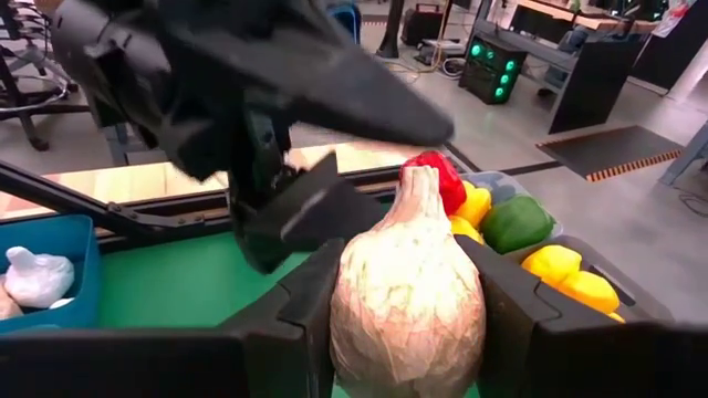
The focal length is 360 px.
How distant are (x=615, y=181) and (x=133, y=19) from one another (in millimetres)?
3082

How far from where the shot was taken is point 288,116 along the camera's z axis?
0.11 metres

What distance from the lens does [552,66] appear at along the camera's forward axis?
129.05 inches

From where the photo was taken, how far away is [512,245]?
450 millimetres

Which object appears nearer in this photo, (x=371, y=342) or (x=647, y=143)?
(x=371, y=342)

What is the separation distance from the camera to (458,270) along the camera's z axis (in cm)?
8.4

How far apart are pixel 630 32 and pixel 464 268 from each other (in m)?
3.84

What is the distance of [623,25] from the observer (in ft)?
9.26

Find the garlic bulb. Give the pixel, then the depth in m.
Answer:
[406,290], 0.079 m

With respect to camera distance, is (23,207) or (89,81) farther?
(23,207)

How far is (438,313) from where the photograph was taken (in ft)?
0.25

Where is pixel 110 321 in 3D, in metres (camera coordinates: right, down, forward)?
(-0.260, 0.131, 0.378)

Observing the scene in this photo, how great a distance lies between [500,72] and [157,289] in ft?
11.34

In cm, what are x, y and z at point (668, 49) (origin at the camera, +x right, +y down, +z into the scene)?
(340.5, -162.0, 383.0)

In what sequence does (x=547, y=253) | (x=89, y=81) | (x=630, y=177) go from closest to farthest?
1. (x=89, y=81)
2. (x=547, y=253)
3. (x=630, y=177)

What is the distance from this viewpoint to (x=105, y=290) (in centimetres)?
40.6

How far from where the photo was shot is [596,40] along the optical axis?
9.001 ft

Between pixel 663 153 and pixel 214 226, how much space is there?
382.7 centimetres
